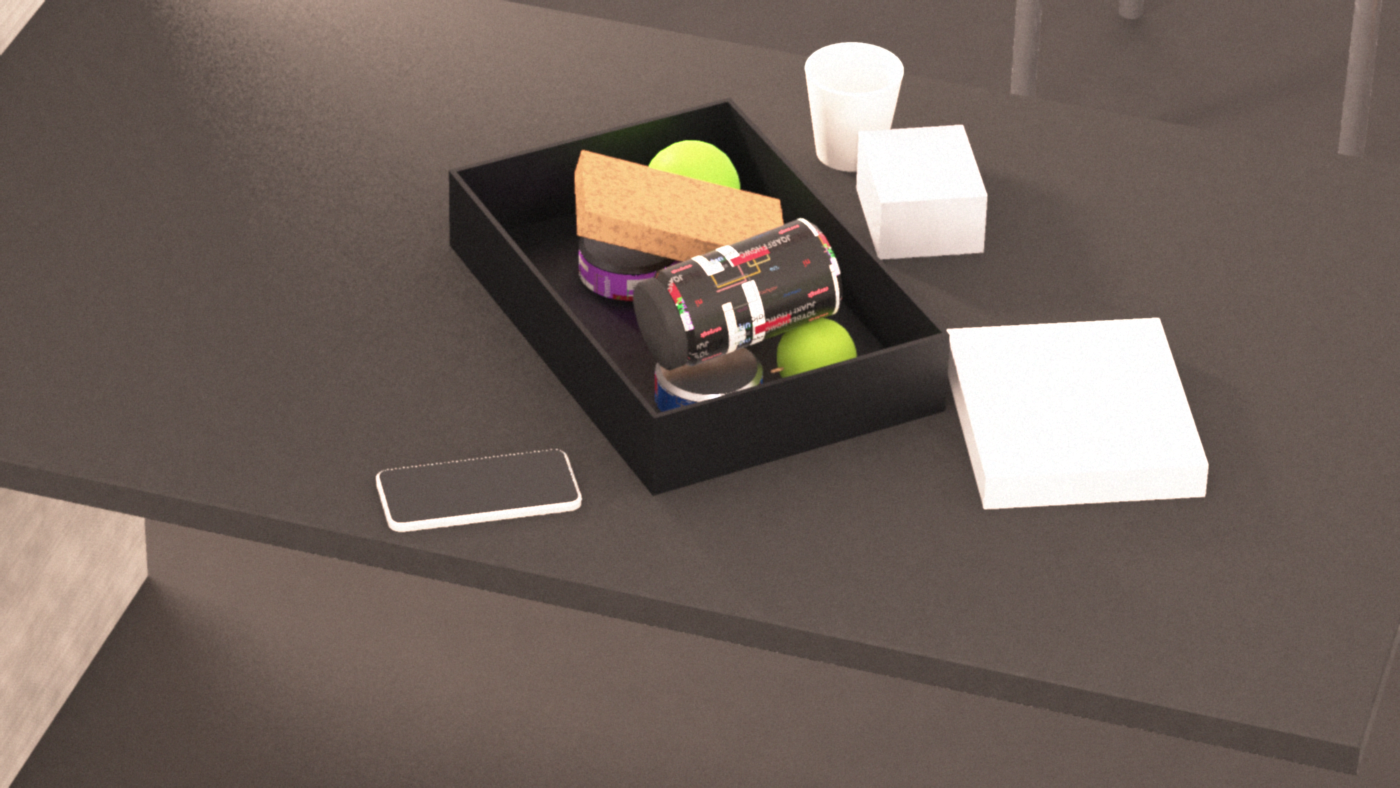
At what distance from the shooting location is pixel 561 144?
4.105 metres

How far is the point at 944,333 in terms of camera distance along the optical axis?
3.897 meters

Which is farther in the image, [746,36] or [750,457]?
[746,36]

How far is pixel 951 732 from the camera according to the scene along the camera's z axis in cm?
480.3

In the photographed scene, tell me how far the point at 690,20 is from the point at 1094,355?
1969mm

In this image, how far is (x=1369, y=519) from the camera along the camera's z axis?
3.837 m

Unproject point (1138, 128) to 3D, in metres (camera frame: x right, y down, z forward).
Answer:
(0.379, -0.229, 4.280)

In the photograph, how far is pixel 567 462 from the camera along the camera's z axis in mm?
3863

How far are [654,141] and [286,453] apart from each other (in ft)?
1.546

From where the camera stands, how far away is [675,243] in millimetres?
3945

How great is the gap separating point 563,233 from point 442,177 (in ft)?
0.443

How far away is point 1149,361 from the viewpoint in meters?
3.946

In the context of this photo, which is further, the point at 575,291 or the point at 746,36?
the point at 746,36

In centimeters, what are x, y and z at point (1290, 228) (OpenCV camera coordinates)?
(49.6, -13.9, 416.0)

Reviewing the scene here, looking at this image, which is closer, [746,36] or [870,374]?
[870,374]

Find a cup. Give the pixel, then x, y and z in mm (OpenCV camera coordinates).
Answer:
(850, 98), at (126, -248, 4159)

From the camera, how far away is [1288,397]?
3965 millimetres

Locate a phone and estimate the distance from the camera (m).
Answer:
(478,490), 3.831 m

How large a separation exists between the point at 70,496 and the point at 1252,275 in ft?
3.261
